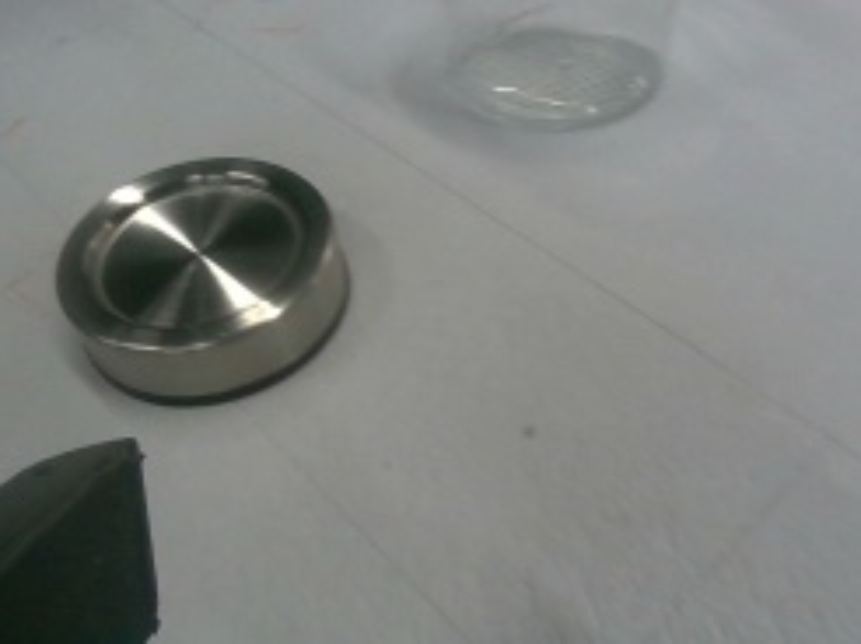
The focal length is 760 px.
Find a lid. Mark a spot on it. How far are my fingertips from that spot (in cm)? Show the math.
Where the fingertips would meet: at (517, 463), depth ~ 11.2 cm
Lid: at (204, 271), depth ~ 19.2 cm
Ahead = object depth - fingertip depth = 19.2 - 11.2 = 8.0 cm
Right of the fingertips ~ -7.3 cm
Down from the fingertips ~ -4.4 cm
Distance = sqrt(ahead**2 + right**2 + down**2) = sqrt(8.0**2 + (-7.3)**2 + (-4.4)**2) = 11.7 cm
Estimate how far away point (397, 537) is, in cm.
16.7
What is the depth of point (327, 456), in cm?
17.9
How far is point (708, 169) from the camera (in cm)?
23.2
